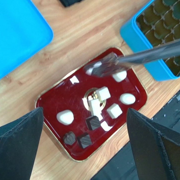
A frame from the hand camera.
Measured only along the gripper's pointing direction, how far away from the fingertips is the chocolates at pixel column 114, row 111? Approximately 0.122 metres
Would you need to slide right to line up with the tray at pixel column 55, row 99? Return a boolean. False
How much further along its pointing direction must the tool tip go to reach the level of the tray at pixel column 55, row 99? Approximately 0.123 metres
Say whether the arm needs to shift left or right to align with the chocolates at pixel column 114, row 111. Right
